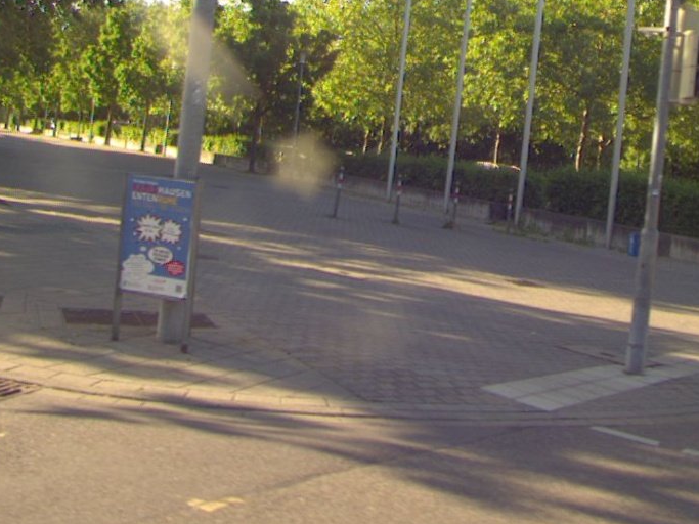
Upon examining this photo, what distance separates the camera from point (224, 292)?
35.9 feet

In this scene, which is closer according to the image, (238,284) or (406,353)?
(406,353)

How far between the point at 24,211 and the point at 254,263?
519 cm

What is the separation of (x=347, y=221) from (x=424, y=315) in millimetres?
10950

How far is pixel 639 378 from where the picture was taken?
8.82 metres

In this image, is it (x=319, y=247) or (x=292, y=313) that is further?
(x=319, y=247)

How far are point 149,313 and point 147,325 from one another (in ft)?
1.59

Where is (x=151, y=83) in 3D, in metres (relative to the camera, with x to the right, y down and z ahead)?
(-10.96, -9.62, 56.72)

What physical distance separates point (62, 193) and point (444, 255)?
8.61m

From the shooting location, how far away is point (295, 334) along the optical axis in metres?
9.03

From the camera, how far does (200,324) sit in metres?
9.11

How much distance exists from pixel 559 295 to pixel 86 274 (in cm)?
658

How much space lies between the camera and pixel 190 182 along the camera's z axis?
26.1 feet

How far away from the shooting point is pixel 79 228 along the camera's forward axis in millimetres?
15106

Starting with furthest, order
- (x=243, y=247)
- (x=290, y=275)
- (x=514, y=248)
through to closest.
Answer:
(x=514, y=248) → (x=243, y=247) → (x=290, y=275)

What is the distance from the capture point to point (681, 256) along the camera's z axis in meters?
22.2

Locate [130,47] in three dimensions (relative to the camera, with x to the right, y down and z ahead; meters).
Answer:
(-13.75, -13.06, 63.93)

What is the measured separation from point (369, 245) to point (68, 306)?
9.04 m

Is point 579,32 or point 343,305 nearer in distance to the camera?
point 343,305

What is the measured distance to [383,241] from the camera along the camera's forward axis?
1850 cm

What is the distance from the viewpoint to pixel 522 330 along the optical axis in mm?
10743

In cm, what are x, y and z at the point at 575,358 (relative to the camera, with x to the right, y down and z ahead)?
(214, 87, 949)

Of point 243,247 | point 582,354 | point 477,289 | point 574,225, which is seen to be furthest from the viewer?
point 574,225
